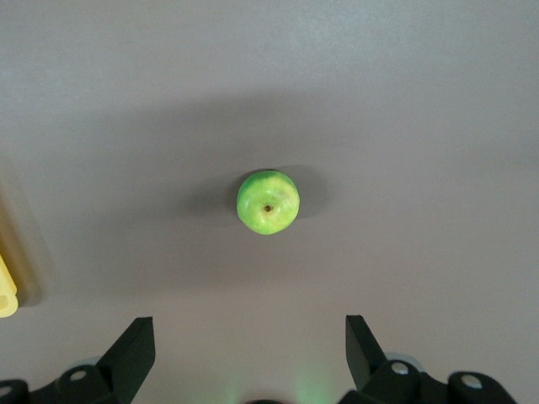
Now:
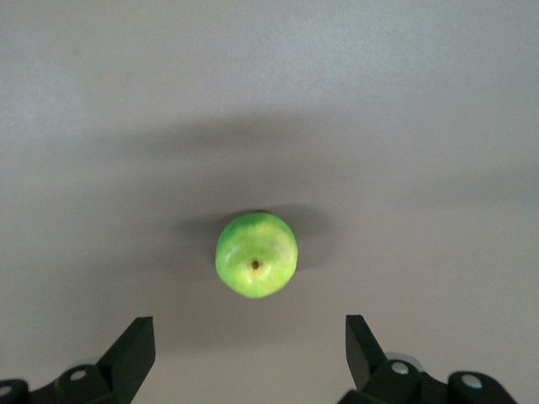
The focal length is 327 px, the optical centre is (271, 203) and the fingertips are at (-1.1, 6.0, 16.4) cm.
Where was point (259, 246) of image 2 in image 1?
[271, 194]
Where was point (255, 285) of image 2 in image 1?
[267, 224]
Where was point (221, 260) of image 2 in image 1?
[241, 204]
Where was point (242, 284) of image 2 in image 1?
[257, 222]
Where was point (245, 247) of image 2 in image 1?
[260, 195]
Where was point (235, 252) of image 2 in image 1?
[253, 198]
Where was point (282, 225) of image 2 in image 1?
[288, 179]
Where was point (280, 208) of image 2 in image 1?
[286, 167]
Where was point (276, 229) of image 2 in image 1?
[284, 182]
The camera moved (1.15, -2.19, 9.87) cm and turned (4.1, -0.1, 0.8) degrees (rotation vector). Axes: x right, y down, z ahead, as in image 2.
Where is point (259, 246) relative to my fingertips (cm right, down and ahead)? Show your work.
Same point in image 1: (271, 194)
Lens distortion: small
Without the rotation = (271, 194) rotated by (-4.1, 0.1, -0.8) degrees = (272, 217)
Shift in y = 217 - 246 = -29 px
Pixels from centre = 217 - 203 = 14 px
Depth = (focal length * move down - pixels from centre * move ahead) / shift = (327 * (-2.19) - 14 * 9.87) / (-29) = (-716.13 - 138.18) / (-29) = -854.31 / (-29) = 29.5 cm
Right of the camera = (x - centre x) * depth / focal length = (259 - 271) * 29.5 / 327 = -1.1 cm
Down from the camera = (y - centre y) * depth / focal length = (246 - 203) * 29.5 / 327 = 3.9 cm
From the fingertips = (right, down, depth) - fingertips = (-1.1, 3.9, 29.5) - (-1.1, 6.0, 16.4) = (0.0, -2.1, 13.1) cm
Is that point where the fingertips would close? no
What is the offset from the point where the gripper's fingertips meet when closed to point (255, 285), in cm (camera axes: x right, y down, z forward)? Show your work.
Same point in image 1: (267, 224)
Lens distortion: small
Without the rotation = (267, 224) rotated by (-4.1, 0.1, -0.8) degrees = (268, 248)
Shift in y = 248 - 285 = -37 px
Pixels from centre = 248 - 203 = 45 px
Depth = (focal length * move down - pixels from centre * move ahead) / shift = (327 * (-2.19) - 45 * 9.87) / (-37) = (-716.13 - 444.15) / (-37) = -1160.28 / (-37) = 31.4 cm
Right of the camera = (x - centre x) * depth / focal length = (255 - 271) * 31.4 / 327 = -1.5 cm
Down from the camera = (y - centre y) * depth / focal length = (285 - 203) * 31.4 / 327 = 7.9 cm
From the fingertips = (right, down, depth) - fingertips = (-1.5, 7.9, 31.4) - (-1.1, 6.0, 16.4) = (-0.4, 1.9, 15.0) cm
Is that point where the fingertips would close? no
